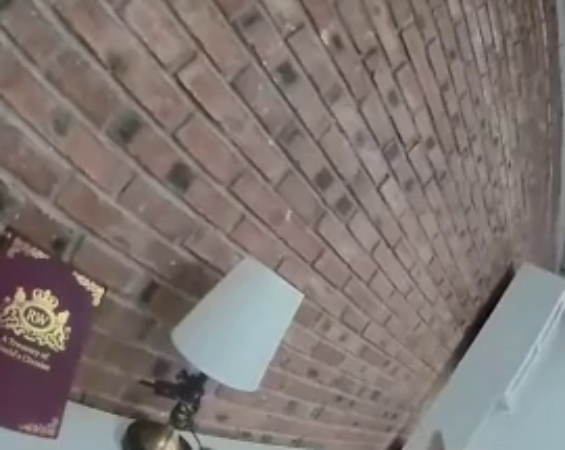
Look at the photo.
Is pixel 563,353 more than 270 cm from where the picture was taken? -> No
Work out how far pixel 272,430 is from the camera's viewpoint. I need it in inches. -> 29.6 in
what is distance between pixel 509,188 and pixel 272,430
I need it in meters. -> 1.217 m
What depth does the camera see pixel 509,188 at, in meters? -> 1.043 m
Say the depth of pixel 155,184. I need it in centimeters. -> 50.8 cm
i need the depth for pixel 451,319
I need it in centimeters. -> 109.9 cm
